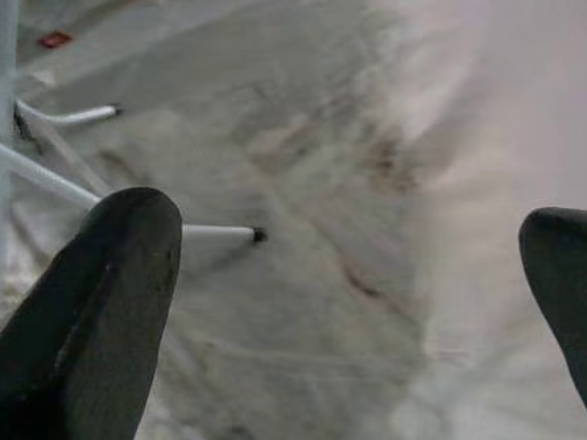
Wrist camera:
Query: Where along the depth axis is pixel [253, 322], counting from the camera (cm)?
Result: That's 87.5 cm.
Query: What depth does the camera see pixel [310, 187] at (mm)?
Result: The depth is 1046 mm.
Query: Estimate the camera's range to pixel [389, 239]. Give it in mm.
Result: Around 953 mm.
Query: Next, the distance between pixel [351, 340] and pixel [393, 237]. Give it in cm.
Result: About 21.1 cm.
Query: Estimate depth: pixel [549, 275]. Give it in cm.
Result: Estimated at 9.1 cm.
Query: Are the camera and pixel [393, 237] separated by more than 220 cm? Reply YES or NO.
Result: NO
